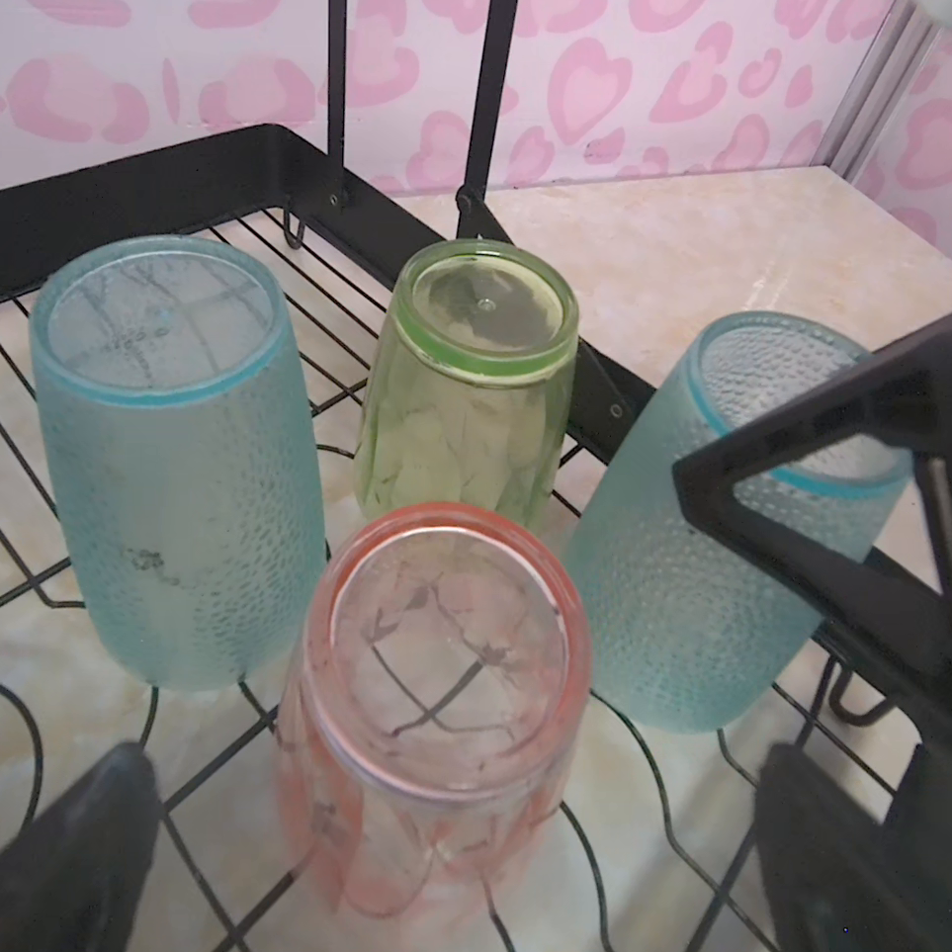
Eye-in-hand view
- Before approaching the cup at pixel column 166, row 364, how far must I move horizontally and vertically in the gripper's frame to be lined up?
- Left 63 mm / up 28 mm
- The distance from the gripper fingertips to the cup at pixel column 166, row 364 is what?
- Around 101 mm
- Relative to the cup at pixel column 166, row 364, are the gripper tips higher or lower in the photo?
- Lower
